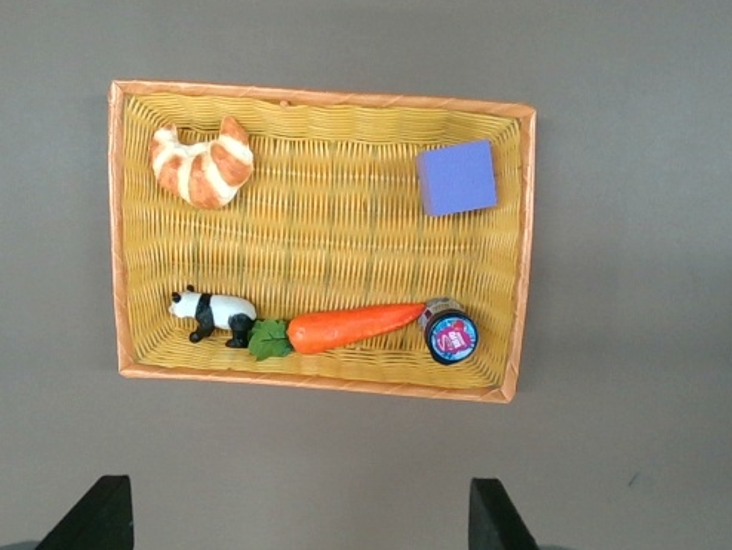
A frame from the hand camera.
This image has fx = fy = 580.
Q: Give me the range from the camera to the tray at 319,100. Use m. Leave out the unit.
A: 0.529
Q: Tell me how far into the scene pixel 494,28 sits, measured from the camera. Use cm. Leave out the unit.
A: 58.3
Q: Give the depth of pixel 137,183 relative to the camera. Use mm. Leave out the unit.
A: 559
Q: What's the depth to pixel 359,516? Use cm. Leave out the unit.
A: 64.2
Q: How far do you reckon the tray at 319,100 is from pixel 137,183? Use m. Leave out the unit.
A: 0.198
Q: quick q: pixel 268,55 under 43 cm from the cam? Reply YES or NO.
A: NO
